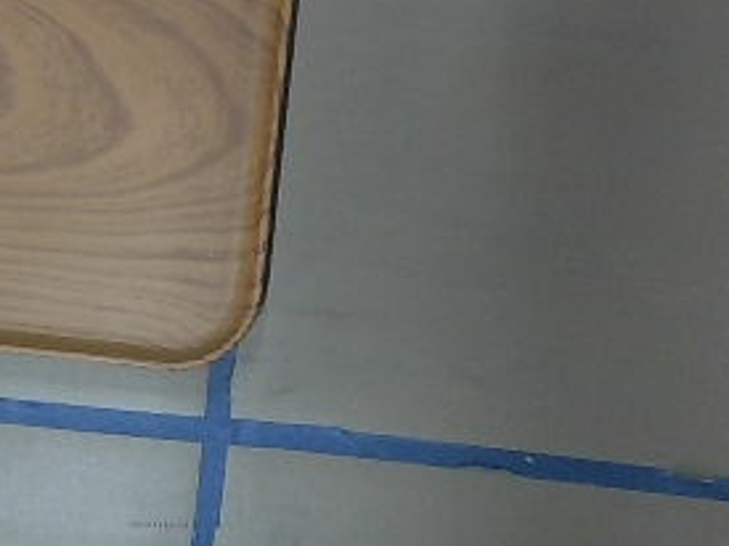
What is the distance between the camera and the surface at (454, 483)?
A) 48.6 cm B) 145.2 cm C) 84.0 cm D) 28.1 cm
A) 48.6 cm
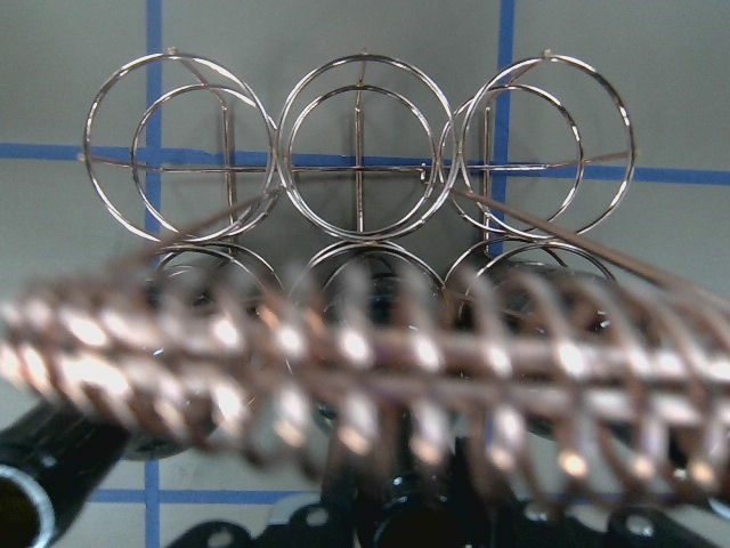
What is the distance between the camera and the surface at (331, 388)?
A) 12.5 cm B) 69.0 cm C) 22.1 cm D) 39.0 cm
A) 12.5 cm
